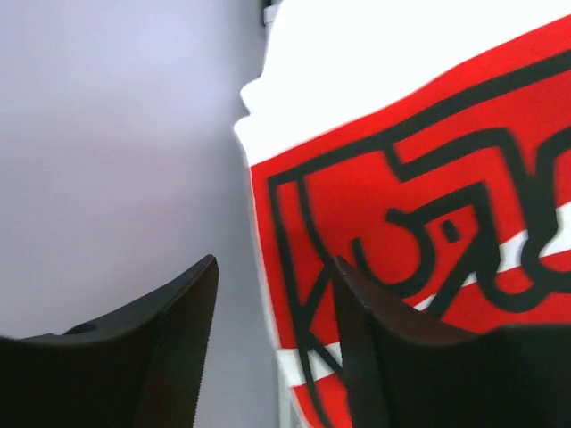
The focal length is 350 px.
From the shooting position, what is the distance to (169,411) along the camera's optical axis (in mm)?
89

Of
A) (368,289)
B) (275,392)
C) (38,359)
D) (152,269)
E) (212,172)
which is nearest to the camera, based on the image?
(38,359)

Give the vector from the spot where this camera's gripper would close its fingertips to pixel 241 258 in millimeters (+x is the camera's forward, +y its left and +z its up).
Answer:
(86, 25, -8)

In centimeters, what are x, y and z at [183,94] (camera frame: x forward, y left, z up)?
(20.2, 6.1, 7.2)

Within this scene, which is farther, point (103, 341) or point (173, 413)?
point (173, 413)

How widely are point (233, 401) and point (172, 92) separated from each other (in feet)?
0.654

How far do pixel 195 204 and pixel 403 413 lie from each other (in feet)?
0.565

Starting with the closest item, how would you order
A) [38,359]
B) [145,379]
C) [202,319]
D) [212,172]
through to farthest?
[38,359] → [145,379] → [202,319] → [212,172]

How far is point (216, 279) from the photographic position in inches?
5.70

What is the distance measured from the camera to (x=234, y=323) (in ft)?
0.754

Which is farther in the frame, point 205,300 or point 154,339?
point 205,300

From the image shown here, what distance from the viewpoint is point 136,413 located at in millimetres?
71

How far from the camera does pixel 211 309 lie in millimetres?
133

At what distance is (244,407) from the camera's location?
0.780ft

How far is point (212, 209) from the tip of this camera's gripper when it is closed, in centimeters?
8.6

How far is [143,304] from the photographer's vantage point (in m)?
0.091

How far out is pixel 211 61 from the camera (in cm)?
21.8

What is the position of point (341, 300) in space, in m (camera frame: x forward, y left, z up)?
(0.122, -0.019, -0.029)

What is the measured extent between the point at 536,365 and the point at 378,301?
0.200 ft

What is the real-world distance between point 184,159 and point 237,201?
0.046m

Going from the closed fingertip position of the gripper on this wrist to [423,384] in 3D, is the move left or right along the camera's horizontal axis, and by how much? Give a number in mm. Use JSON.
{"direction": "right", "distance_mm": 27}

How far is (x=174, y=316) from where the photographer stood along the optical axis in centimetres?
9.3

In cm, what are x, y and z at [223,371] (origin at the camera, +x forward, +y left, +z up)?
(22.5, 4.2, -9.9)

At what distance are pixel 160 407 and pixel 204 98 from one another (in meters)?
0.178

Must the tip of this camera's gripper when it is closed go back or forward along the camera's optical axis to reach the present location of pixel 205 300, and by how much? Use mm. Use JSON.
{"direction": "back", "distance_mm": 24}

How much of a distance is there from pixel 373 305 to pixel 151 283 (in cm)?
13.8

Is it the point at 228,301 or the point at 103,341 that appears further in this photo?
the point at 228,301
